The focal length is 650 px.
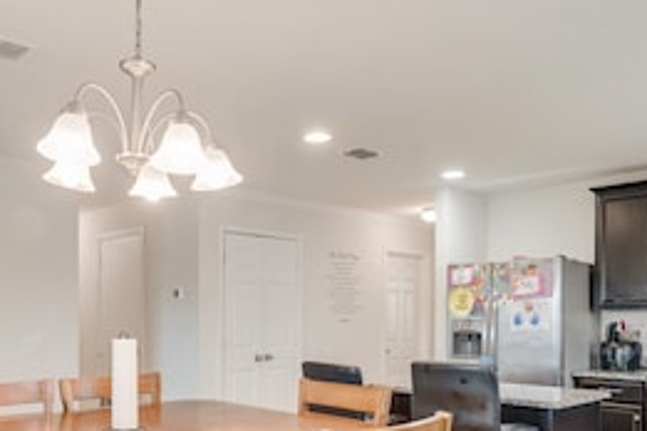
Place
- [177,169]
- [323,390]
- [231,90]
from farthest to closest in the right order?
[231,90], [323,390], [177,169]

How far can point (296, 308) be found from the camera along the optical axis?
5753mm

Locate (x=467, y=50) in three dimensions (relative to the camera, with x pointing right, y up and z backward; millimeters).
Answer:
(548, 629, -2862)

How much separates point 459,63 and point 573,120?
121 cm

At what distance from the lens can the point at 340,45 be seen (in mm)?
2736

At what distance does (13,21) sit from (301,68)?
45.8 inches

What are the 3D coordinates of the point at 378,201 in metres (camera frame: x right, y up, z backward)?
(0.45, 0.08, -6.14)

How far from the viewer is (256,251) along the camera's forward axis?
552 centimetres

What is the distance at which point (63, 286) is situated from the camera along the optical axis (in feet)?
14.0

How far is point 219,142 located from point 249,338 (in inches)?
79.7

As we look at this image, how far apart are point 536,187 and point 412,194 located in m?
0.98

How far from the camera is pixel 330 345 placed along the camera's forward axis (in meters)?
6.04

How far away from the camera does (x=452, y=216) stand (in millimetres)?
5603

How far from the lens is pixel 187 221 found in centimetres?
517

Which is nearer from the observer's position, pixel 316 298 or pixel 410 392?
pixel 410 392

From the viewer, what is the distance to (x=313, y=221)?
6019 mm

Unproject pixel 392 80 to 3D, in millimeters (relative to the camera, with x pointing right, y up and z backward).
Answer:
(284, 578, -3144)

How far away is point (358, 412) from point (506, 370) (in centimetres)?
282

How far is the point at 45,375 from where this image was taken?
411 cm

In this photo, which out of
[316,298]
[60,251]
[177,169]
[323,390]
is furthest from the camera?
[316,298]

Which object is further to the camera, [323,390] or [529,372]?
[529,372]

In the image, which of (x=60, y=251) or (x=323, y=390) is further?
(x=60, y=251)

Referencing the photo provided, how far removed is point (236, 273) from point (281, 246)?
0.56 metres
